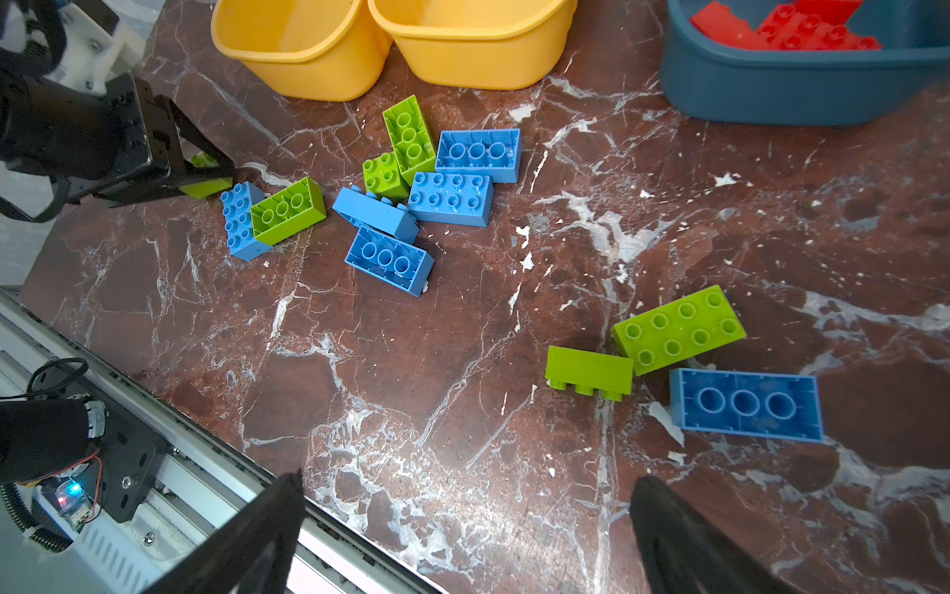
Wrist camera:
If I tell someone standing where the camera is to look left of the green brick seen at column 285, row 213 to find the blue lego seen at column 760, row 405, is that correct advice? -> no
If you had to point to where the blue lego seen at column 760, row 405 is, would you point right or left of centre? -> right
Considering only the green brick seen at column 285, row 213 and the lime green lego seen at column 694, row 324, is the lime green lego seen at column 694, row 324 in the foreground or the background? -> the foreground
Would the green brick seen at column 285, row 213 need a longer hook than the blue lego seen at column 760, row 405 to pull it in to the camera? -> yes
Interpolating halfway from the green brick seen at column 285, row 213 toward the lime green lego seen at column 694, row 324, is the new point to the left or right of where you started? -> right
